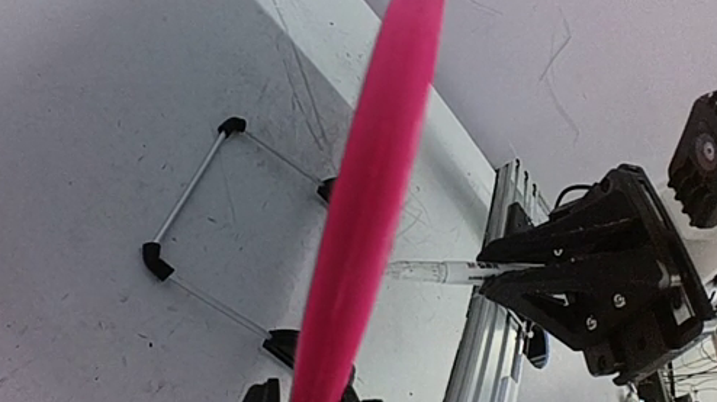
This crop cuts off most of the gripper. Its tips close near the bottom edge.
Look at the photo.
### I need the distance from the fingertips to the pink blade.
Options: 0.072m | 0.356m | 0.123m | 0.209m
0.072m

